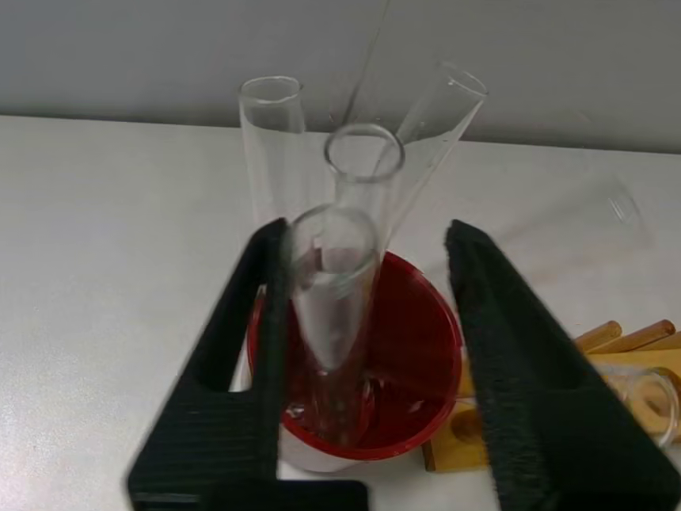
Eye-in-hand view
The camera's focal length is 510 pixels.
Of the cup at [412, 351] and the surface at [182, 198], which one is farther from the camera? Tell me briefly. I think the surface at [182, 198].
Of the surface at [189, 52] and the surface at [590, 226], which lies nearer to the camera? Tell me briefly. Should be the surface at [189, 52].
the camera and the surface at [417, 70] more than 20 cm apart? True or false? true
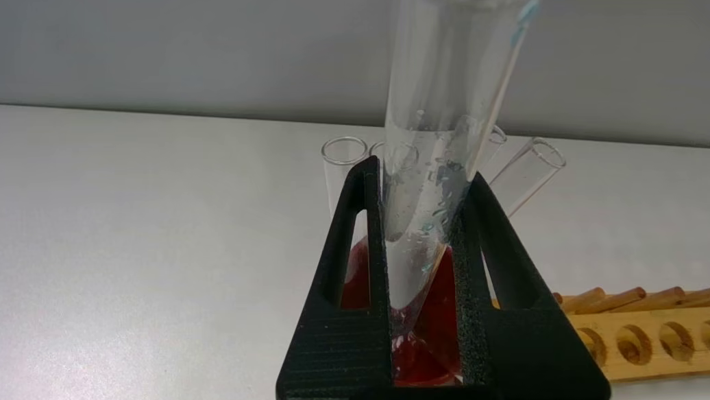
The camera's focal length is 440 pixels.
Of the surface at [42, 320] and the surface at [530, 278], which one is farther from the camera? Tell me briefly. I think the surface at [42, 320].
Of the surface at [236, 108] and the surface at [571, 22], which lies nearer to the camera? Tell me briefly. Should be the surface at [571, 22].
the camera and the surface at [296, 288] more than 10 cm apart? True or false? true
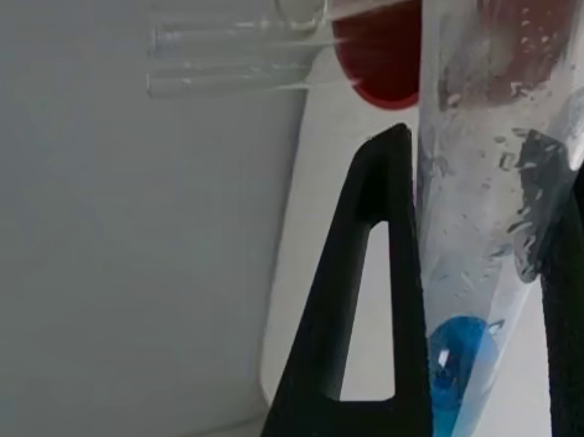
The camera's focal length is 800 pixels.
Of the surface at [222, 346] and the surface at [241, 35], which one is farther from the camera? Tell me briefly. I think the surface at [222, 346].
Of the surface at [277, 78] and the surface at [516, 426], which lies nearer to the camera? Tell me briefly. Should be the surface at [516, 426].
the camera and the surface at [325, 164] more than 100 cm apart? True or false? false
